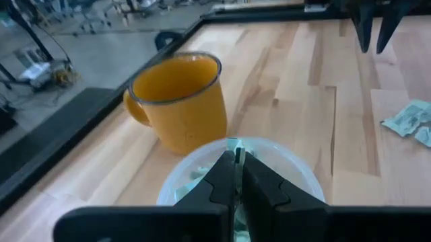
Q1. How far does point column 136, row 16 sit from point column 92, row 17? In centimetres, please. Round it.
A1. 75 centimeters

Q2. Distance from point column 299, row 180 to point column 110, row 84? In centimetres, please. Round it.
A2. 254 centimeters

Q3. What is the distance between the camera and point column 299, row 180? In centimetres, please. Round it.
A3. 15 centimeters

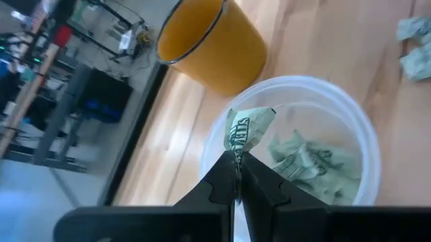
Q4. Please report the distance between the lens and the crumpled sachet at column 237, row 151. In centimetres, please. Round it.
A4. 11 centimeters

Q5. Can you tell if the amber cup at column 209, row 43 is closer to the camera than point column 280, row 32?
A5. Yes

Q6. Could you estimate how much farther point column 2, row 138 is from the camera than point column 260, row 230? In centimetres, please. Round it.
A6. 207 centimeters

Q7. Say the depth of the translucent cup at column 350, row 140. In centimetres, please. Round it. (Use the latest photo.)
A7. 18 centimeters

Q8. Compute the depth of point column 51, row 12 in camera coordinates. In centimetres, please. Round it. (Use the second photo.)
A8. 242 centimeters

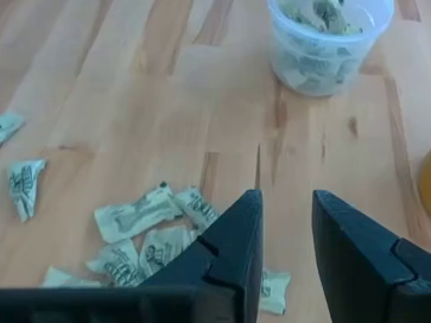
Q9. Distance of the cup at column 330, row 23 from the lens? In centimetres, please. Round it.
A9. 33 centimeters

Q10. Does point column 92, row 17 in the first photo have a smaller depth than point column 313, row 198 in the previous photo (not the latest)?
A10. No

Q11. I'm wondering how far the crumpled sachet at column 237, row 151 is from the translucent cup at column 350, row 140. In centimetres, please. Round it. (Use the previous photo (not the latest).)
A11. 12 centimeters

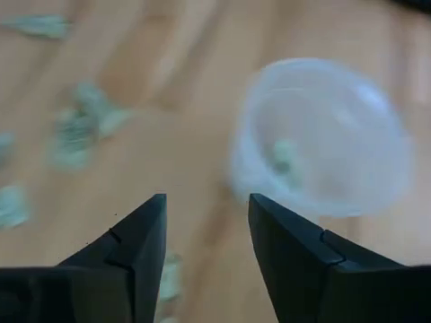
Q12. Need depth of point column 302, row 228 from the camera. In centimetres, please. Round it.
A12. 8 centimeters

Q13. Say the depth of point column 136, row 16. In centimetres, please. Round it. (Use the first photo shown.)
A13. 410 centimeters

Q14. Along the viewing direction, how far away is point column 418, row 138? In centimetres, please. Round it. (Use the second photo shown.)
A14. 15 centimeters

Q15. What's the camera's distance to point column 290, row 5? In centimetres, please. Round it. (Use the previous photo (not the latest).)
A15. 34 centimeters

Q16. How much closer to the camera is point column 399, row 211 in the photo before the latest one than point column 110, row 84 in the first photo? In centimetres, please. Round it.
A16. 204 centimeters

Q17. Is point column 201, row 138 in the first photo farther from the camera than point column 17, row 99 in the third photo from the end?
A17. No

